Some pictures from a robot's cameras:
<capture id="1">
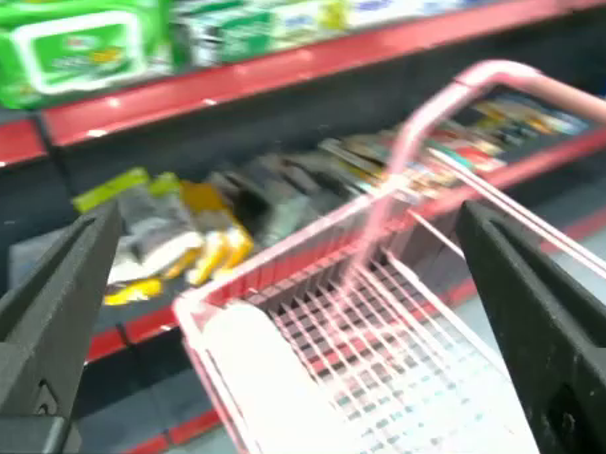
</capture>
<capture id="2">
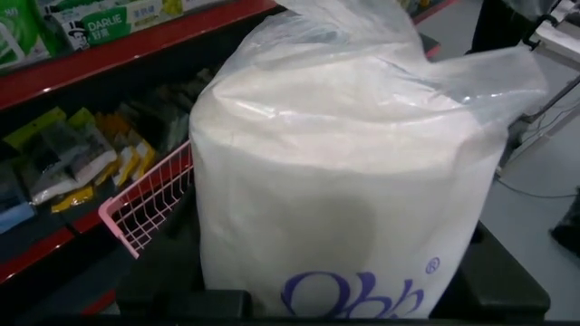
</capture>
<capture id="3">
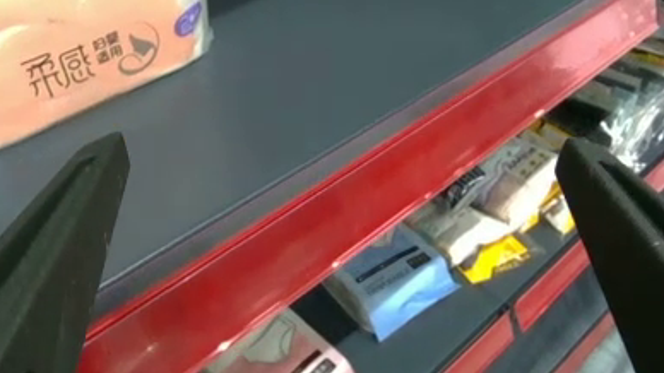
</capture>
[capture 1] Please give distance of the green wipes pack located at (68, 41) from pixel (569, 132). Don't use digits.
One thousand one hundred seventy-nine millimetres.
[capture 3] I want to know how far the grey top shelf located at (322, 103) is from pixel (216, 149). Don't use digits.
Fifty-eight millimetres.
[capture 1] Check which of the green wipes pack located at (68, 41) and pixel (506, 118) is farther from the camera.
Pixel (506, 118).
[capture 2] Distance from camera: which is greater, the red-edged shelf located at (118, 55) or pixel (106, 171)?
Pixel (106, 171).
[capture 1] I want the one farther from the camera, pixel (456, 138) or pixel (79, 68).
Pixel (456, 138).
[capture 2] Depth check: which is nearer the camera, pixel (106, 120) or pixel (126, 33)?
Pixel (126, 33).
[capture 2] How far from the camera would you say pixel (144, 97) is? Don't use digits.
One thousand millimetres.
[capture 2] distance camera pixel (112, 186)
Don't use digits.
Eight hundred thirty-six millimetres.
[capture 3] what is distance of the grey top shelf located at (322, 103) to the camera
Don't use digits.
Two hundred seventy-three millimetres.
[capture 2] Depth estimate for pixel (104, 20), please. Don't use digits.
Five hundred thirty-two millimetres.
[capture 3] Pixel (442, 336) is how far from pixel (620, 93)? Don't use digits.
Four hundred ninety-six millimetres.
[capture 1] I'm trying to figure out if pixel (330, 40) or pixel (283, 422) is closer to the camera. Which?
Pixel (283, 422).
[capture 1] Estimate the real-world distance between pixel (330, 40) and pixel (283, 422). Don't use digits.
Four hundred ninety-three millimetres.
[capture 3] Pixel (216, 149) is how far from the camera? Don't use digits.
Two hundred forty-nine millimetres.
